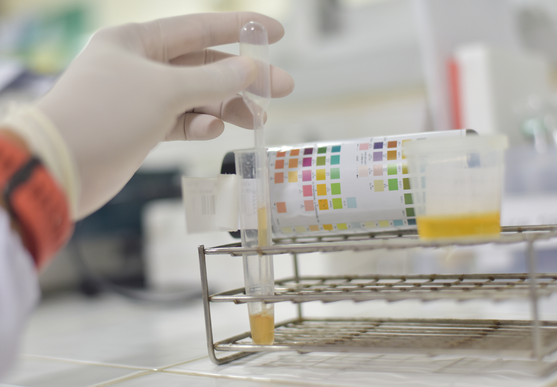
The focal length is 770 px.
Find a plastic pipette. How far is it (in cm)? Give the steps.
Location: (259, 263)
Edge pixels: (253, 22), (261, 343)
Apparent span = sqrt((261 - 253)^2 + (343 - 22)^2) = 321 px
True span ≈ 18.2 cm
Depth = focal length * true span / apparent span = 770 * 18.2 / 321 = 43.7 cm
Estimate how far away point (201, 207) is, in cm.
45.2
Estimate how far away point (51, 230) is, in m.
0.352
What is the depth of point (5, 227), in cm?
33.8
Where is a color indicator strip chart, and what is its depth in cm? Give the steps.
Location: (343, 185)
Edge pixels: (270, 197), (464, 135)
Apparent span = sqrt((464 - 270)^2 + (197 - 135)^2) = 204 px
True span ≈ 11.8 cm
Depth = focal length * true span / apparent span = 770 * 11.8 / 204 = 44.5 cm
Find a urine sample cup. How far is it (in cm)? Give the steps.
Location: (457, 185)
Edge pixels: (454, 237), (460, 137)
Apparent span = sqrt((460 - 454)^2 + (237 - 137)^2) = 100 px
True span ≈ 5.1 cm
Depth = focal length * true span / apparent span = 770 * 5.1 / 100 = 39.3 cm
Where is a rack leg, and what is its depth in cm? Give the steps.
Location: (534, 303)
Edge pixels: (529, 240), (537, 359)
Apparent span = sqrt((537 - 529)^2 + (359 - 240)^2) = 119 px
True span ≈ 5.7 cm
Depth = focal length * true span / apparent span = 770 * 5.7 / 119 = 36.9 cm
